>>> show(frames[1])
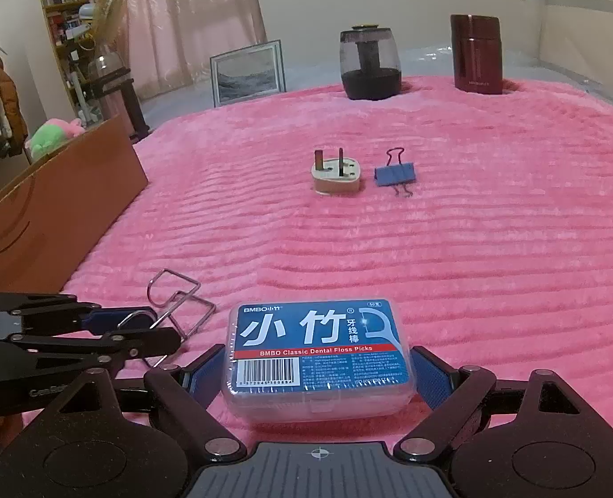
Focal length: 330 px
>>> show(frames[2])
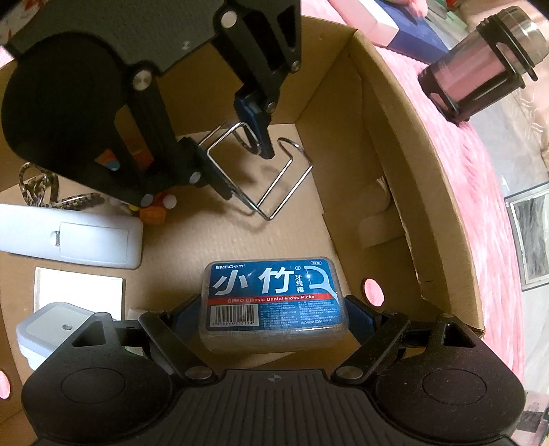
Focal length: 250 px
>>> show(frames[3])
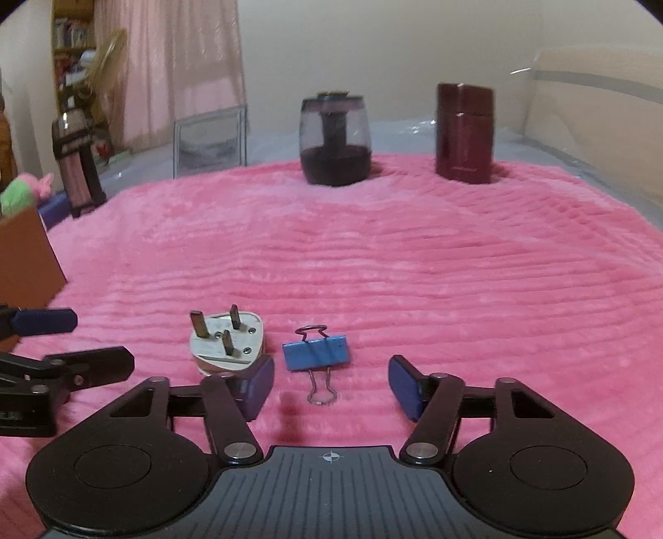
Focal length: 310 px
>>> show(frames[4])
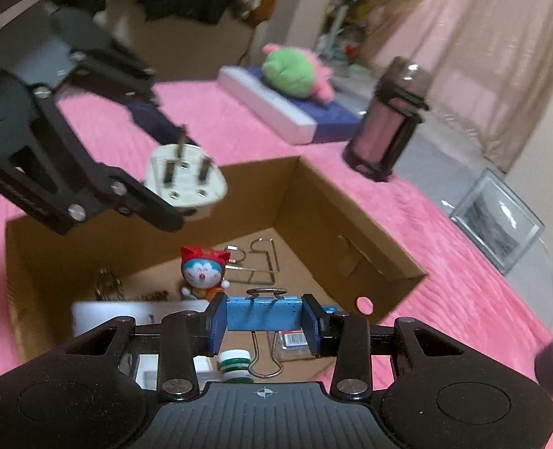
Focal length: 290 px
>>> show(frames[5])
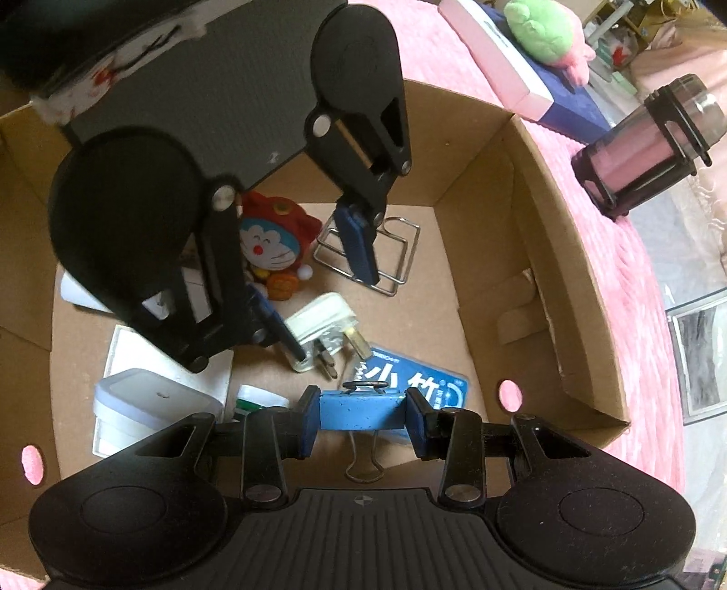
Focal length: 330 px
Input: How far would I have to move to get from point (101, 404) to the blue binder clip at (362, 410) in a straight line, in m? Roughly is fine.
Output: It comes to 0.11 m.
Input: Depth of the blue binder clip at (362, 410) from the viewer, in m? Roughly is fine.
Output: Looks like 0.12 m.
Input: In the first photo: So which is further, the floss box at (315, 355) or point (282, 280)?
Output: Point (282, 280), it's more distant.
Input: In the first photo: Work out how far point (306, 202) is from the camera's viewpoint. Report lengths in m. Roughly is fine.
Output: Its depth is about 0.32 m.
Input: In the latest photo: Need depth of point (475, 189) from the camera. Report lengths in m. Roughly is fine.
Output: Point (475, 189) sits about 0.22 m away.
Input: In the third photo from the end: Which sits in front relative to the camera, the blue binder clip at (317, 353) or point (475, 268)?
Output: The blue binder clip at (317, 353), it seems.
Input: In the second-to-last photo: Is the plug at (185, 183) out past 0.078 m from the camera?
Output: Yes.
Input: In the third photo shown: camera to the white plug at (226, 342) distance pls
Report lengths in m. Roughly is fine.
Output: Looks like 0.18 m.
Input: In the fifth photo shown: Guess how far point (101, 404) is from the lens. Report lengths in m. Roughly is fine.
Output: 0.10 m or so.
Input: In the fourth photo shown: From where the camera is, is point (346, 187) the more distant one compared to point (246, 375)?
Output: Yes.
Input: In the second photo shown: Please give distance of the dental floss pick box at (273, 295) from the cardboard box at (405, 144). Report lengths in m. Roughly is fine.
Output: Straight line: 0.10 m.
